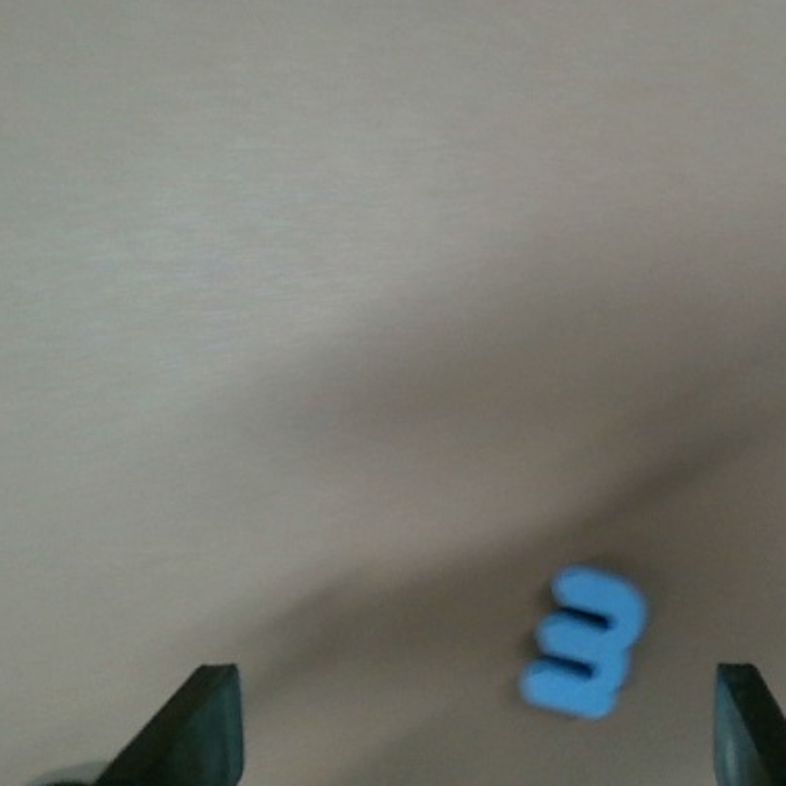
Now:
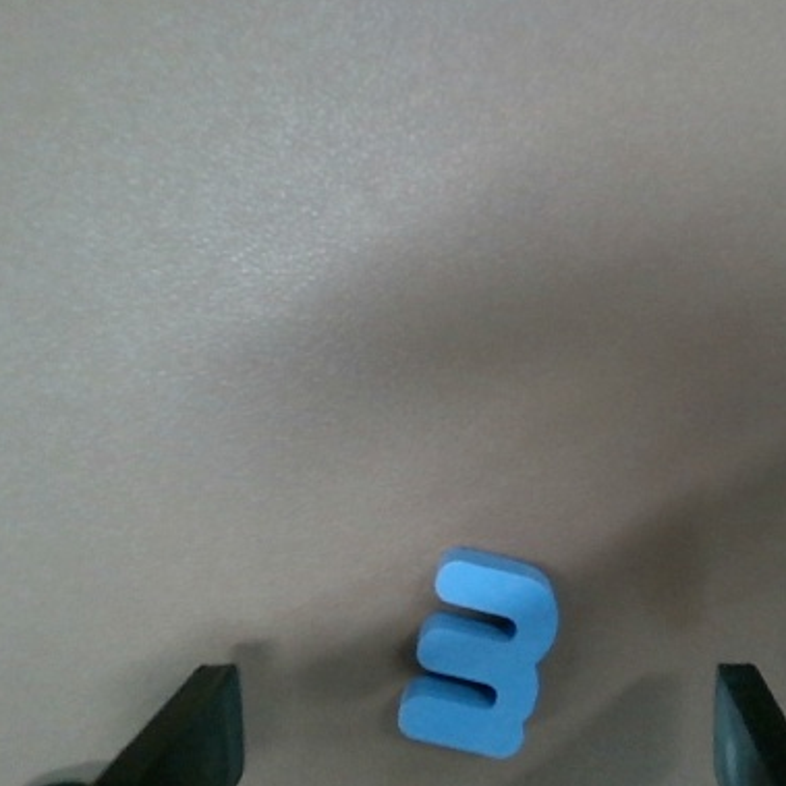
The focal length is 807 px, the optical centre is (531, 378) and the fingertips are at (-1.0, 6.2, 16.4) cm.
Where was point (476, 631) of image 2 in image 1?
[584, 626]
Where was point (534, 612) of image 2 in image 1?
[624, 612]
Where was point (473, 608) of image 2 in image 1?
[582, 609]
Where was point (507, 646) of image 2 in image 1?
[605, 635]
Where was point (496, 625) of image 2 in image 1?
[597, 621]
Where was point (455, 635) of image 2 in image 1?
[569, 627]
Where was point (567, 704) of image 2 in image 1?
[639, 680]
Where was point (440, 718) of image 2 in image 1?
[552, 689]
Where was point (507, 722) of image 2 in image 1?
[602, 691]
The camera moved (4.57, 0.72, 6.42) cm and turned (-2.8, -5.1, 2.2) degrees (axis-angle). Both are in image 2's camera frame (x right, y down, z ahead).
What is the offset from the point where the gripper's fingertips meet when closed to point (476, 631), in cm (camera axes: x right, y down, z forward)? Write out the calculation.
Match in image 1: (584, 626)
Lens distortion: small
With the camera's turn undone = (584, 626) rotated by (2.8, 5.1, -2.2) degrees = (664, 582)
Shift in x = 664 - 476 = 188 px
Pixels from centre = 664 - 531 = 133 px
Depth = (focal length * move right - pixels from centre * move ahead) / shift = (807 * 4.57 - 133 * 6.42) / 188 = (3687.99 - 853.86) / 188 = 2834.13 / 188 = 15.1 cm
Right of the camera = (x - centre x) * depth / focal length = (476 - 531) * 15.1 / 807 = -1.0 cm
Down from the camera = (y - centre y) * depth / focal length = (631 - 378) * 15.1 / 807 = 4.7 cm
From the fingertips = (right, down, depth) - fingertips = (-1.0, 4.7, 15.1) - (-1.0, 6.2, 16.4) = (0.0, -1.5, -1.3) cm
Would closing now pinch that exact spot? maybe
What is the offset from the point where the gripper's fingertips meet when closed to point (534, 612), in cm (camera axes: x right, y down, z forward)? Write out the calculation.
Match in image 1: (624, 612)
Lens distortion: small
With the camera's turn undone = (624, 612) rotated by (2.8, 5.1, -2.2) degrees = (704, 568)
Shift in x = 704 - 534 = 170 px
Pixels from centre = 704 - 531 = 173 px
Depth = (focal length * move right - pixels from centre * move ahead) / shift = (807 * 4.57 - 173 * 6.42) / 170 = (3687.99 - 1110.66) / 170 = 2577.33 / 170 = 15.2 cm
Right of the camera = (x - centre x) * depth / focal length = (534 - 531) * 15.2 / 807 = 0.1 cm
Down from the camera = (y - centre y) * depth / focal length = (612 - 378) * 15.2 / 807 = 4.4 cm
From the fingertips = (right, down, depth) - fingertips = (0.1, 4.4, 15.2) - (-1.0, 6.2, 16.4) = (1.1, -1.8, -1.2) cm
Would closing now pinch that exact spot? no
